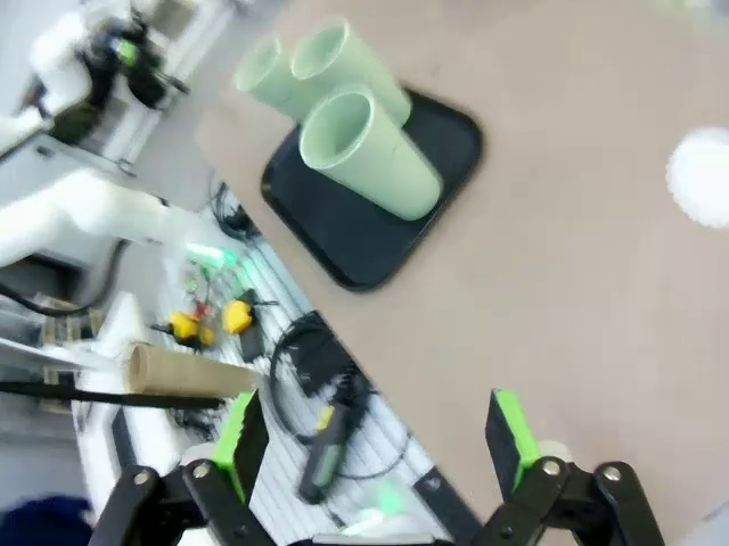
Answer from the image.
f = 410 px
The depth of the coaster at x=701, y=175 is 30 cm.
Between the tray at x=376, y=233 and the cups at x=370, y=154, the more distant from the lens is the tray.
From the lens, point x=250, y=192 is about 70 cm away.
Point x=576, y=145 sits 38 cm from the camera.
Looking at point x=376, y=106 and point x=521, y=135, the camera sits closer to point x=376, y=106.
